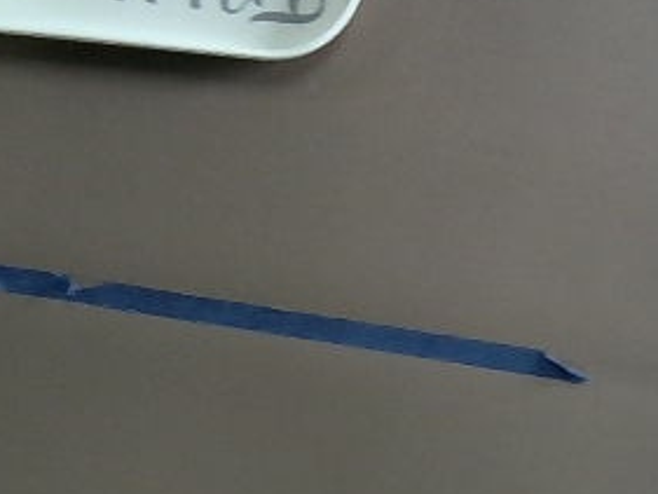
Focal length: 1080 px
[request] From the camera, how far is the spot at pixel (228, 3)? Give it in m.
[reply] 0.416 m
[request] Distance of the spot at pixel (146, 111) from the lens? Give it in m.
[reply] 0.419 m
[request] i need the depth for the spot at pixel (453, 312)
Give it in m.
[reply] 0.403 m
